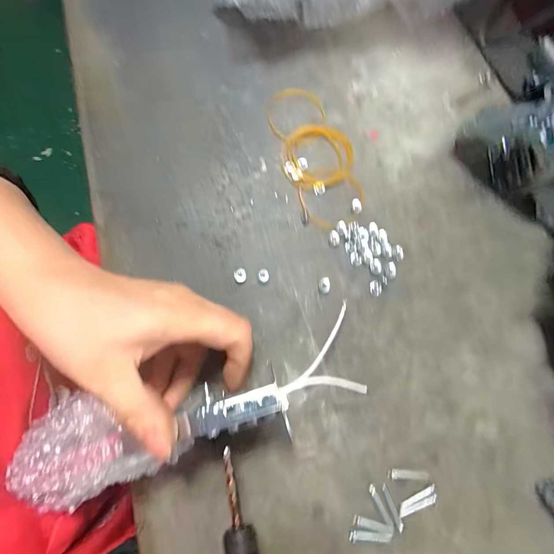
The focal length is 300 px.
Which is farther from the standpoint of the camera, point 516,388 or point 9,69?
point 9,69

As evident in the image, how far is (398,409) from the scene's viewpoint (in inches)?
8.81

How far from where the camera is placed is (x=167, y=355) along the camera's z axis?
213 mm

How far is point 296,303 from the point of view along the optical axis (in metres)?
0.237

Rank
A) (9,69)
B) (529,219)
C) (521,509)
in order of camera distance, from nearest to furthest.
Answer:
(521,509) → (529,219) → (9,69)

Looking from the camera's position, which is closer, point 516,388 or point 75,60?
point 516,388

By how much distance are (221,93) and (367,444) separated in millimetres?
314

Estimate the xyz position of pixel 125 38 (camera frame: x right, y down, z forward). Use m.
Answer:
(-0.144, -0.227, 0.290)

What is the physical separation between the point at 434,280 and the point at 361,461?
0.148 meters

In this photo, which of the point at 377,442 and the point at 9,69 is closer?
the point at 377,442

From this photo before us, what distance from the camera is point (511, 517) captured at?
21.1 centimetres

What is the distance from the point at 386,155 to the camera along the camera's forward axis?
26.7cm

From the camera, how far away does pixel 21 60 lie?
3.547 ft

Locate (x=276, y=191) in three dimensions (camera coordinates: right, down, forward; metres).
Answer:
(-0.001, -0.072, 0.258)

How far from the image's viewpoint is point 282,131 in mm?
266

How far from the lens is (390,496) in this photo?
0.686ft

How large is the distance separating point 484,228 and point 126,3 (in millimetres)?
402

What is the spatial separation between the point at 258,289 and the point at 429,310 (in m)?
0.137

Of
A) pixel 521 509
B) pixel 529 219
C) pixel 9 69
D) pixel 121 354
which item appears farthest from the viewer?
pixel 9 69

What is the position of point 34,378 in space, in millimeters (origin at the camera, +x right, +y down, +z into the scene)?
(-159, 67, 200)

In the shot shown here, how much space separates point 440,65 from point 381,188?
5.74 inches

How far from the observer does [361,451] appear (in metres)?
0.217

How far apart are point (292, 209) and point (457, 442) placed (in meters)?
0.215
